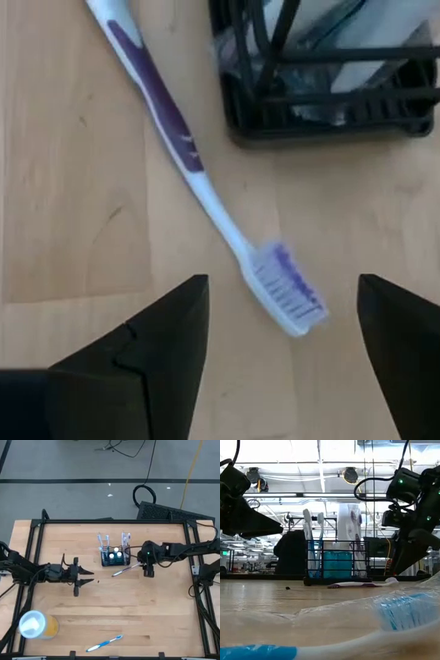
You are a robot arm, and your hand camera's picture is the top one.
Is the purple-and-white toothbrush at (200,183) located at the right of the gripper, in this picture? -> no
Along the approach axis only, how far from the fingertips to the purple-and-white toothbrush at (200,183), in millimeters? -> 42
